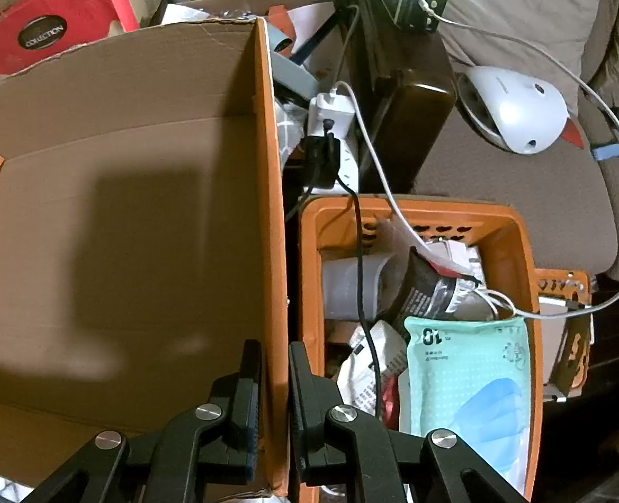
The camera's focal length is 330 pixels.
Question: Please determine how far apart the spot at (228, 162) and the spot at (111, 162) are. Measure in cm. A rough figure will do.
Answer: roughly 9 centimetres

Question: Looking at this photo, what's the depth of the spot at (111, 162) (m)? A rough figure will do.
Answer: roughly 0.20 metres

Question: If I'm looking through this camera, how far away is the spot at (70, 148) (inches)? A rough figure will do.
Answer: roughly 8 inches

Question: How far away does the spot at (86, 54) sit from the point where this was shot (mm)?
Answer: roughly 139 millimetres

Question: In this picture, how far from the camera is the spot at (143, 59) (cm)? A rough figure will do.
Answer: roughly 15 centimetres

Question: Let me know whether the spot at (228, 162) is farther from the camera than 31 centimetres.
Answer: nope

